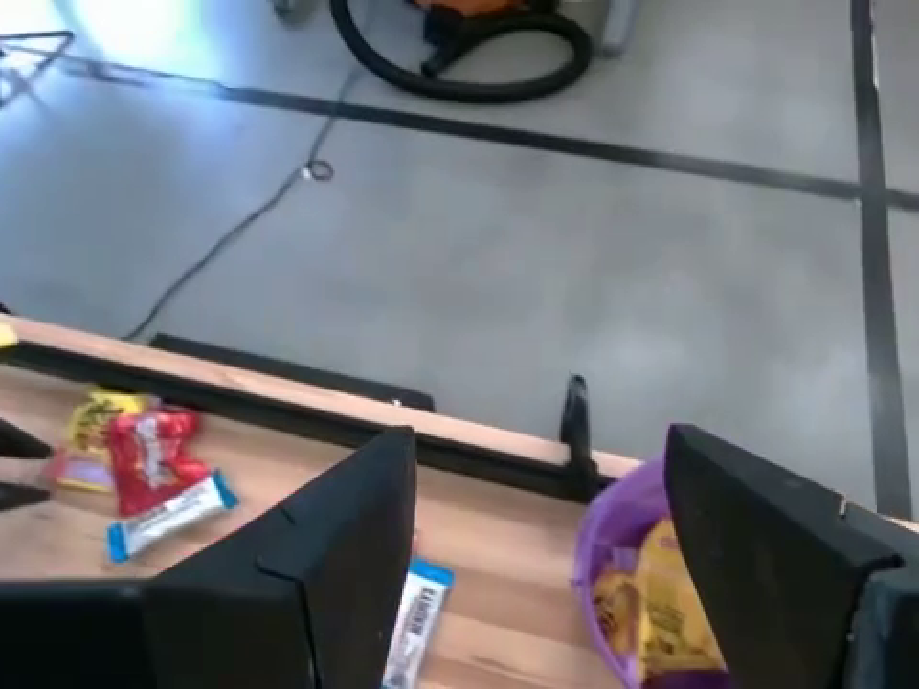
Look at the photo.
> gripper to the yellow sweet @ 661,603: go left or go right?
right
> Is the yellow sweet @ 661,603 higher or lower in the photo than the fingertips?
lower
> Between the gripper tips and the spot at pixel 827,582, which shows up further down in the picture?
the spot at pixel 827,582
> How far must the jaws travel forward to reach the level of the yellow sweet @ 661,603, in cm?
21.7
